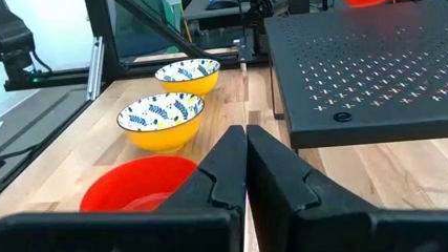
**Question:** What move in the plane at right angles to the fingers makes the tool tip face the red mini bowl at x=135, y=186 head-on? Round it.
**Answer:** Move 10 centimetres left and 18 centimetres down.

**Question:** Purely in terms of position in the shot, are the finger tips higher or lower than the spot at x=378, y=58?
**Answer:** The finger tips are lower in the shot.

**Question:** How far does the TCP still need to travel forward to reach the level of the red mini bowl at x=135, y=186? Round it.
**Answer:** 22 centimetres along the approach axis.

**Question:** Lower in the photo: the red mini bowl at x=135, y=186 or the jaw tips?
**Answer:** In the photo, the red mini bowl at x=135, y=186 appears lower than the jaw tips.

